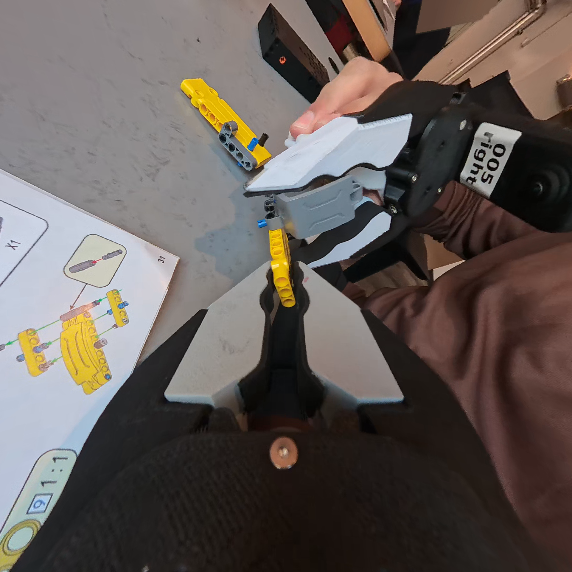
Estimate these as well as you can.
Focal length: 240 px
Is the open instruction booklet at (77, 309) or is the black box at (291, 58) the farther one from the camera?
My answer is the black box.

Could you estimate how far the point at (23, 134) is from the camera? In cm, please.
The point at (23, 134) sits about 10.1 cm away.

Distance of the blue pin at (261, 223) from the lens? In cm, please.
It's about 14.5 cm away.

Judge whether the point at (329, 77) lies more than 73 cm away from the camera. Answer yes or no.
No.

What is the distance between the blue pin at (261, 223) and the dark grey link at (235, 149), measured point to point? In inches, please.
Around 2.7 in, point to point.

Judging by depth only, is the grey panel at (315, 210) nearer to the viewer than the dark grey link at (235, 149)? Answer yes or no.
Yes.

